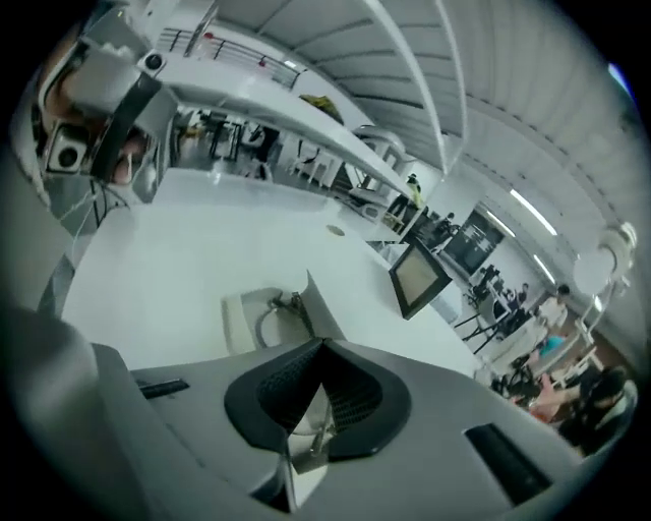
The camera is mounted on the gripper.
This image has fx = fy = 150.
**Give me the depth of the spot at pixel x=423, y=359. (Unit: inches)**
Close to 8 inches.

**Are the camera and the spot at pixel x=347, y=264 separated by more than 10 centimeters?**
Yes

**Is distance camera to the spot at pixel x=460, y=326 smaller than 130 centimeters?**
No

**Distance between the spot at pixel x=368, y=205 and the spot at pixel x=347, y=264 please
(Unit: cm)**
The distance is about 120 centimeters.

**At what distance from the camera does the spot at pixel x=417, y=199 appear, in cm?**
103 centimeters.

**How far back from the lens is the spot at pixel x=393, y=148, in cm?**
Approximately 79 centimeters.

